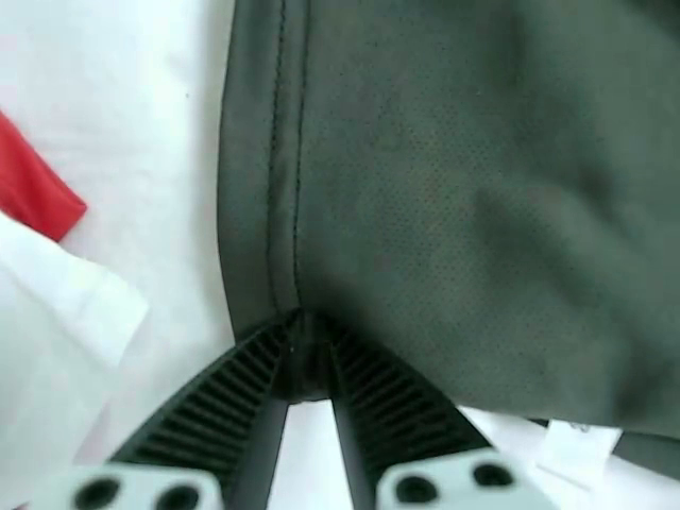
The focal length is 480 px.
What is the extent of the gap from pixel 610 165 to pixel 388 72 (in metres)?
0.06

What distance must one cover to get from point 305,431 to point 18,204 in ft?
0.31

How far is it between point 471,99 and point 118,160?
3.67 inches

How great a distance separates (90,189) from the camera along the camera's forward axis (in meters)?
0.13

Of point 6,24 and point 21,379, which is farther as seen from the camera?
point 6,24

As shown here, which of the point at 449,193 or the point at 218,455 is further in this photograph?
the point at 449,193

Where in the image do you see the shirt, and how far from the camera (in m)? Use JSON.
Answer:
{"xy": [445, 181], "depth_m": 0.118}

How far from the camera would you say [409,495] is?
2.91 inches

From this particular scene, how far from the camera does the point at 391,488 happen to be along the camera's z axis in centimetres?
7.2

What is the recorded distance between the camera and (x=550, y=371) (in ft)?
0.38

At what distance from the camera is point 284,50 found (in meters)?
0.12

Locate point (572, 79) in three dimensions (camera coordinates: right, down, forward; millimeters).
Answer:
(55, -42, 115)

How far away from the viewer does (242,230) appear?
12.0 centimetres

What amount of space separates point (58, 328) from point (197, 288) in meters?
0.03

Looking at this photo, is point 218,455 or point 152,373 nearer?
point 218,455

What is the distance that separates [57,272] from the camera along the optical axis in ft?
0.37

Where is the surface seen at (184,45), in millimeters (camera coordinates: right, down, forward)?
(-41, -55, 127)

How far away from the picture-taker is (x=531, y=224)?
11.5 cm
